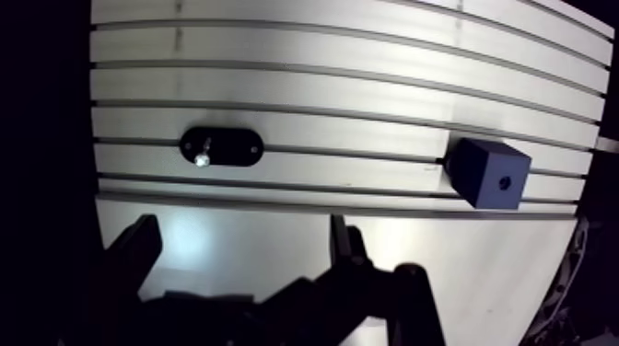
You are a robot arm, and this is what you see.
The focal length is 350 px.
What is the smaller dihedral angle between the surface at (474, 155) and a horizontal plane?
86°
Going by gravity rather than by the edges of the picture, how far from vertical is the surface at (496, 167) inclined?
89°
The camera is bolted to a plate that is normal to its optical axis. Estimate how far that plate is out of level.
19°
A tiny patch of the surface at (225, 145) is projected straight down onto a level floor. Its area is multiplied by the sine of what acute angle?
83°
